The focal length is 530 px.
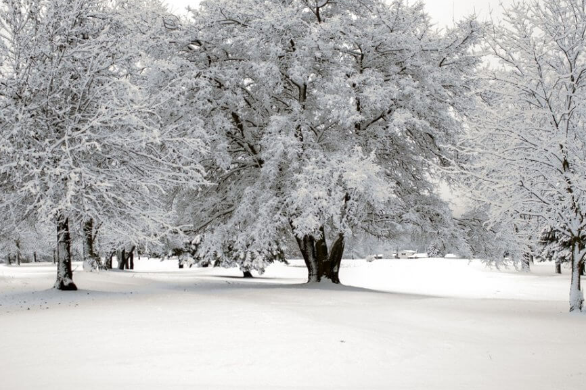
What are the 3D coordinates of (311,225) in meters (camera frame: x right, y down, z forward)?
(0.56, 0.92, 16.28)

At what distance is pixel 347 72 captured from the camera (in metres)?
18.6

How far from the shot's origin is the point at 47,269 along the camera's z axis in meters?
42.8

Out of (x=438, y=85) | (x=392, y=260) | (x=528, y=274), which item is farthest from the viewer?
(x=392, y=260)

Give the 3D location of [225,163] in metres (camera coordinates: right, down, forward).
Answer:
(-2.39, -1.13, 18.84)

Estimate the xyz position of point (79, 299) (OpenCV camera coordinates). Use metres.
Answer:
(-5.93, 2.91, 14.81)

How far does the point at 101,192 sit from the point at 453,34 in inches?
560

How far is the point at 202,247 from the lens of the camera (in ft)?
64.6

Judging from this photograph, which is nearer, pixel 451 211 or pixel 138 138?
pixel 138 138

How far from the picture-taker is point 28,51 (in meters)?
15.1

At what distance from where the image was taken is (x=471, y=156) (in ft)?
58.8

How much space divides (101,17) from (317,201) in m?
9.01

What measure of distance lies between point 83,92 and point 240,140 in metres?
6.50

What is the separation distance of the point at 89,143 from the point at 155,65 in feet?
18.5

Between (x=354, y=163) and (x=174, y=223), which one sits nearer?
(x=354, y=163)

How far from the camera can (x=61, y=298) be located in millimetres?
15153

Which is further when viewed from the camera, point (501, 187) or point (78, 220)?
point (78, 220)

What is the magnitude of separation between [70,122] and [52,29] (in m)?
3.09

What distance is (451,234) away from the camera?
64.4 feet

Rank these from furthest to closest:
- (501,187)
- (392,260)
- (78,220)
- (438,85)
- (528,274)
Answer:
(392,260), (528,274), (438,85), (78,220), (501,187)

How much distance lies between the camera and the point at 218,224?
20.8 meters

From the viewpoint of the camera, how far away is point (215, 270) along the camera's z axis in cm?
4936

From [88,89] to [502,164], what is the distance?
38.7 feet
